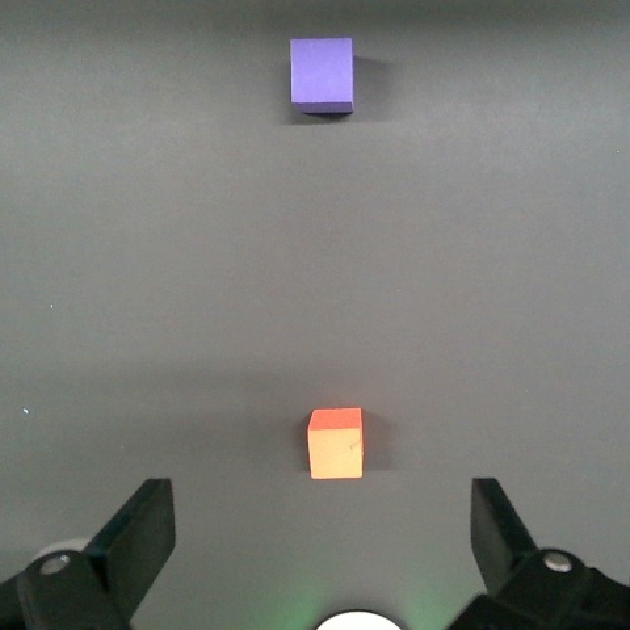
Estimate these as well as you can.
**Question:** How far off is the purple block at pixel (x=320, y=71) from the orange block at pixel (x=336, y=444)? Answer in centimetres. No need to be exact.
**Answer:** 40

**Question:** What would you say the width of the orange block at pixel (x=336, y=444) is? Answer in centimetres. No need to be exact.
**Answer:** 7

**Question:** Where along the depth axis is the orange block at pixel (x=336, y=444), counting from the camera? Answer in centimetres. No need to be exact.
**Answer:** 59

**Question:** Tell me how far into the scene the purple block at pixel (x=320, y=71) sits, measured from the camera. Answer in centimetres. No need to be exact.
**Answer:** 50

